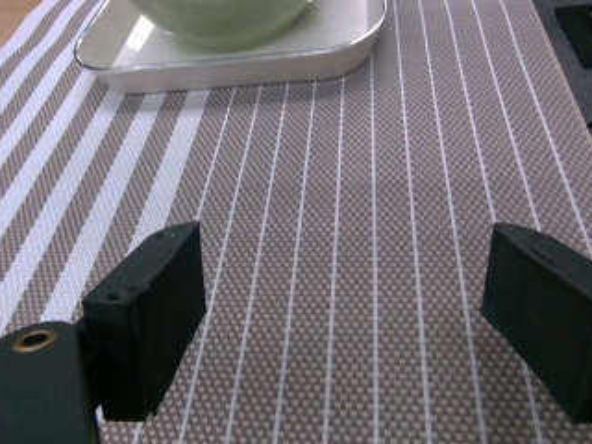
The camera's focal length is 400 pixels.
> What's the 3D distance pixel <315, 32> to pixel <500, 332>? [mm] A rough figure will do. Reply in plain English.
Just about 167 millimetres.
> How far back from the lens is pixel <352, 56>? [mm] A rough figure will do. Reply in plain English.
The depth is 172 millimetres.
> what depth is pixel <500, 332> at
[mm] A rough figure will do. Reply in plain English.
99 millimetres or so.
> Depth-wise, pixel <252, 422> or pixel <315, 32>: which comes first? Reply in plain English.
Pixel <252, 422> is the nearer one.
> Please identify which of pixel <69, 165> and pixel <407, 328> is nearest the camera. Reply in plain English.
Pixel <407, 328> sits closer.
